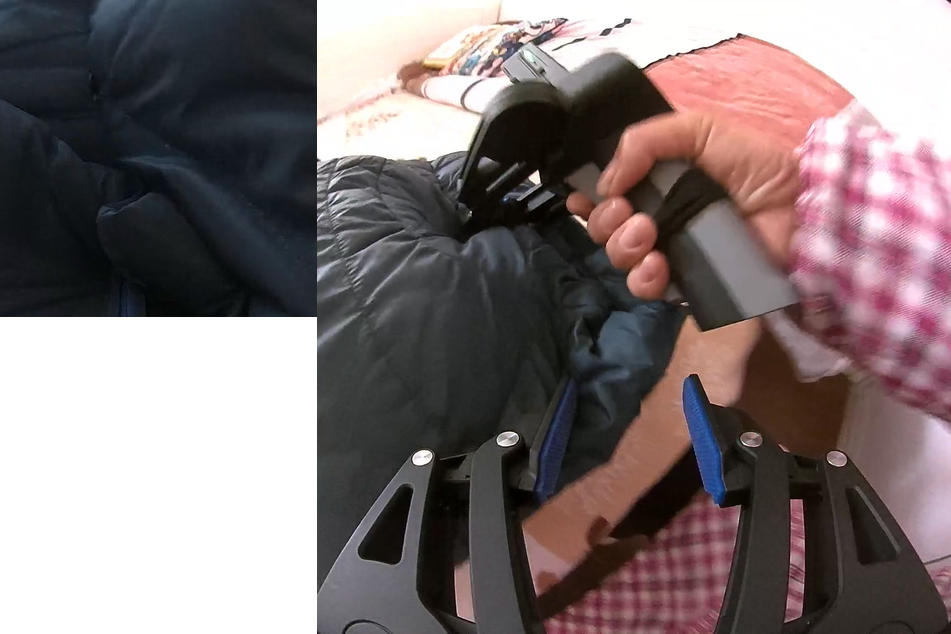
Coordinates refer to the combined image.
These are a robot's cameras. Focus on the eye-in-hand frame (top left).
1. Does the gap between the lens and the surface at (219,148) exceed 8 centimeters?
Yes
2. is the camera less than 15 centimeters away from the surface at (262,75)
Yes
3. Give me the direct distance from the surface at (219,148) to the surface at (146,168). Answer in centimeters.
2.3 centimeters
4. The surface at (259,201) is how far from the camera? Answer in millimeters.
97 millimeters
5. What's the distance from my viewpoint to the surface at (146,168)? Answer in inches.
4.5 inches
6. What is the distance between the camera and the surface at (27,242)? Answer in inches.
4.9 inches
